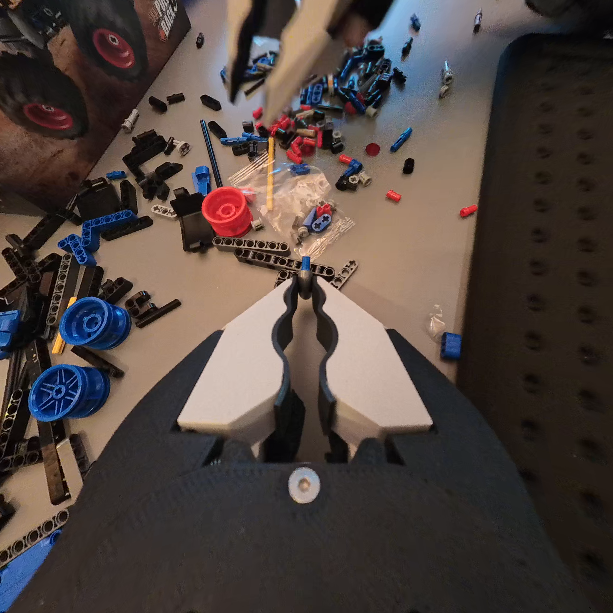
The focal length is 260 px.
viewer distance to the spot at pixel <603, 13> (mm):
186
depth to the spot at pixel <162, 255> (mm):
190
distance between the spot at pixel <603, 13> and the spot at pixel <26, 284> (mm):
457
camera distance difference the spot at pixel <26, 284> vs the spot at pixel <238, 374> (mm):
105
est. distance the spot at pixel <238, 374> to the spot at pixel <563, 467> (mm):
146
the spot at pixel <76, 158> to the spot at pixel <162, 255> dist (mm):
119
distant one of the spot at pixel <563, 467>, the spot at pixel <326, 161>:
spot at pixel <326, 161>
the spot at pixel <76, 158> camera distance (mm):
211
